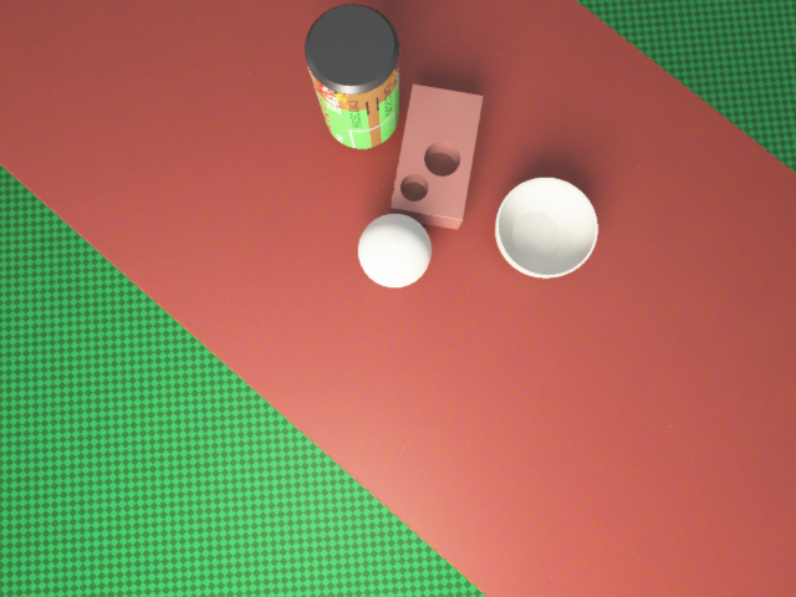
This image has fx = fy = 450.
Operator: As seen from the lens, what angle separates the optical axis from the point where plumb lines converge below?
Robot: 5 deg
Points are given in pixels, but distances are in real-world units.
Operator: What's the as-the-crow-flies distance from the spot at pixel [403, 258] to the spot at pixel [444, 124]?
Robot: 139 mm
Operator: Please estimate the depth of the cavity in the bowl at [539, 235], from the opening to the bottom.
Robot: 33 mm
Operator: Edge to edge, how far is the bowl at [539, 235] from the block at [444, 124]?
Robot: 31 mm
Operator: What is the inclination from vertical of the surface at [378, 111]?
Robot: 0 deg
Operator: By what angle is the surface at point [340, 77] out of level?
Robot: 1 deg
